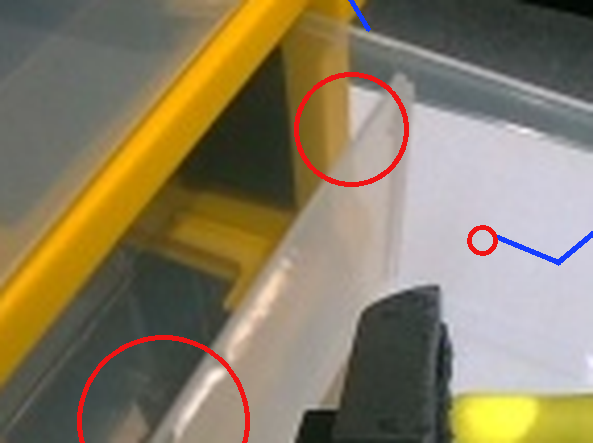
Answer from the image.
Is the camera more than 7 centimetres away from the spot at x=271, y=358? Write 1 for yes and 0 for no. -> 1
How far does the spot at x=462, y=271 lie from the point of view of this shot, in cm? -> It's about 41.1 centimetres away.
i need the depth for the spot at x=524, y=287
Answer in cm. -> Looks like 40.2 centimetres.
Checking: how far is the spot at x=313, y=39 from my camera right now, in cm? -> I'd say 21.2 centimetres.
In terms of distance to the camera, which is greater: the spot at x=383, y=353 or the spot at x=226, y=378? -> Looks like the spot at x=226, y=378.
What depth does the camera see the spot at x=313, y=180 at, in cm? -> 24.9 centimetres.
